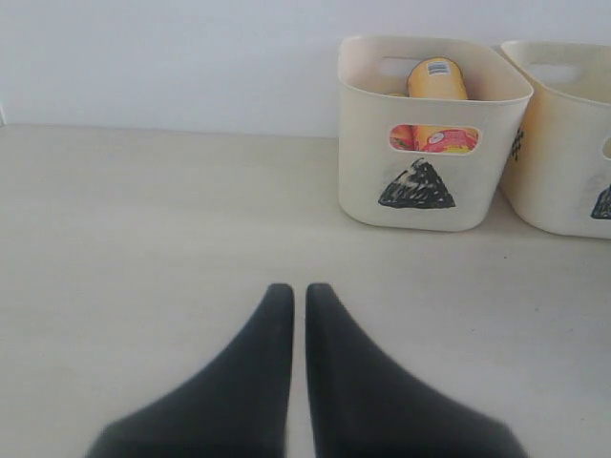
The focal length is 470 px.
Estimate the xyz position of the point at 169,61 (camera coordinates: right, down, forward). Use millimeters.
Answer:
(-181, -197, 638)

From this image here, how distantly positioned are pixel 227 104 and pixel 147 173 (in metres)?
0.161

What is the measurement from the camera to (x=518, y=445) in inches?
11.54

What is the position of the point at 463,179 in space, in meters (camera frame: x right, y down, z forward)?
(0.151, -0.026, 0.446)

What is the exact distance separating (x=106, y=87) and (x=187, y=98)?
112mm

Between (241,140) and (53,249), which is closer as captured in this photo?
(53,249)

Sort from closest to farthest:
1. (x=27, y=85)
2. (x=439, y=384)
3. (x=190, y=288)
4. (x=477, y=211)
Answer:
(x=439, y=384)
(x=190, y=288)
(x=477, y=211)
(x=27, y=85)

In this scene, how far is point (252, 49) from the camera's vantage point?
2.050 feet

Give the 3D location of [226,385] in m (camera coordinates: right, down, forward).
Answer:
(-0.011, 0.026, 0.069)

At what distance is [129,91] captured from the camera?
2.176 feet

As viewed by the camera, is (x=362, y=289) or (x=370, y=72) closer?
(x=362, y=289)

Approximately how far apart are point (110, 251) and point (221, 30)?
0.328 m

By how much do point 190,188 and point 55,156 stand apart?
201 mm

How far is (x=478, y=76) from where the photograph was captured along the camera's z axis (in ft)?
1.845

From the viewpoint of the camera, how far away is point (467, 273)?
0.432 m

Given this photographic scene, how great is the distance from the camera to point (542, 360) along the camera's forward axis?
349 millimetres

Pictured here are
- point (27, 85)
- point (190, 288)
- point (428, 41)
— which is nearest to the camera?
point (190, 288)

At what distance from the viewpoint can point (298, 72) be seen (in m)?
0.639

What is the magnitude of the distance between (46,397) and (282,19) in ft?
1.599

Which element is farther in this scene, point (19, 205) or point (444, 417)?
point (19, 205)

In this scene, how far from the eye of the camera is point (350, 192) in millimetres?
478

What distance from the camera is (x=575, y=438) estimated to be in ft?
0.975

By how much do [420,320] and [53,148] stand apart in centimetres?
52.1
